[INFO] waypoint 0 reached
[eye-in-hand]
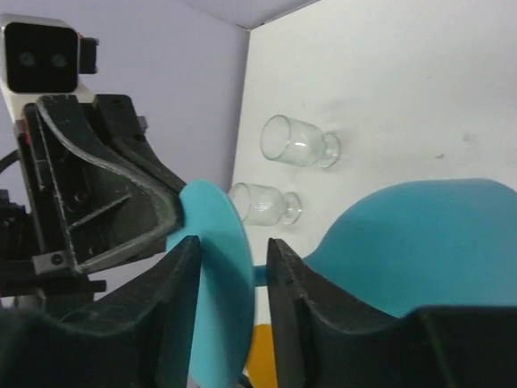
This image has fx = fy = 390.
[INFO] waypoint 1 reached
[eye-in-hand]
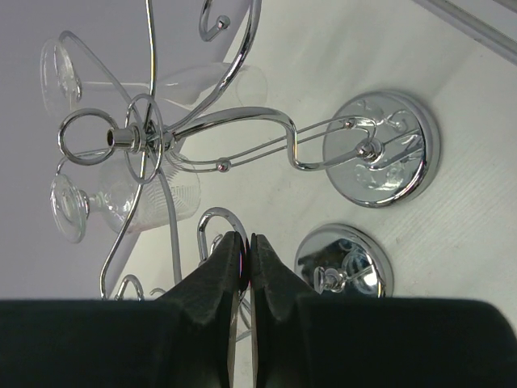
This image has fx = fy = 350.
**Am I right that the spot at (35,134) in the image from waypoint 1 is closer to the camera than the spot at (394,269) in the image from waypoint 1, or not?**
No

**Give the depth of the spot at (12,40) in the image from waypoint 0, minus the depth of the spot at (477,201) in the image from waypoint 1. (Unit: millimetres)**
-169

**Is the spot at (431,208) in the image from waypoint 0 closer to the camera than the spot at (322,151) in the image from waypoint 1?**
Yes

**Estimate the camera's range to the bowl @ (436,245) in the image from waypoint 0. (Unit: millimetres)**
163

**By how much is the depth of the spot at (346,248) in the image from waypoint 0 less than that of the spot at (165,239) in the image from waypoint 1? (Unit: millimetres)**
635

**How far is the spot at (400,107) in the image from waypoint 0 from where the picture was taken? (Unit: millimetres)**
543

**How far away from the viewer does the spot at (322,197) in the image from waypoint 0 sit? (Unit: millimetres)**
638

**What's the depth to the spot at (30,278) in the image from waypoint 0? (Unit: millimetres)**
273

